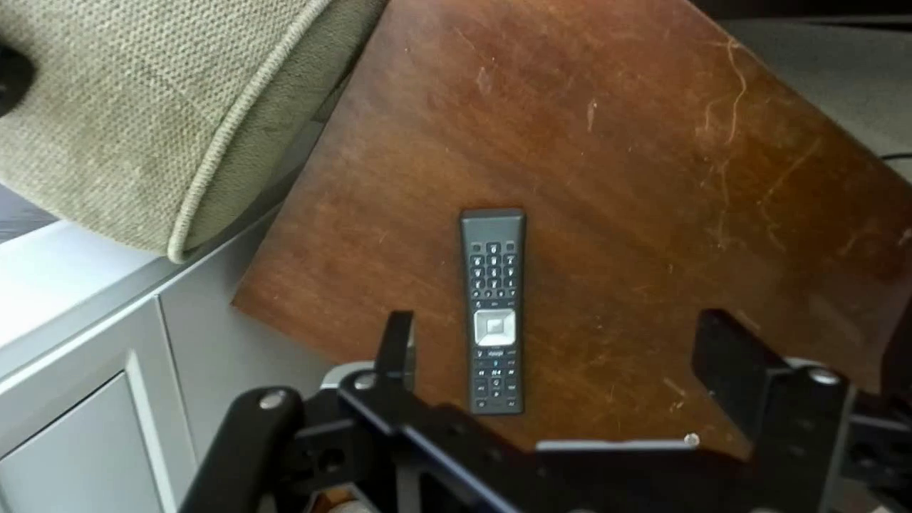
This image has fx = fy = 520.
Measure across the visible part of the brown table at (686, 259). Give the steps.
True size ≈ 52.0 cm
Edge pixels: (338, 104), (884, 348)
Size in pixels = √((884 - 338)² + (348 - 104)²) = 598 px
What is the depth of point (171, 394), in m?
0.42
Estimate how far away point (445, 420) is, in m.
0.09
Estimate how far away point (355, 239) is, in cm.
43.0
